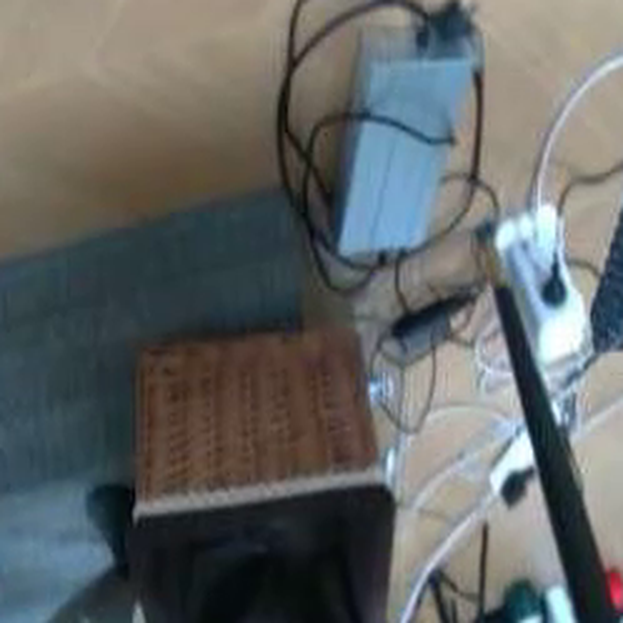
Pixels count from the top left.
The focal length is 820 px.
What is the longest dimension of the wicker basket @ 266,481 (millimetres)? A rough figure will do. 303 mm.
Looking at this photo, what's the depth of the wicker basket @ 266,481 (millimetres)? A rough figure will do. 1019 mm.
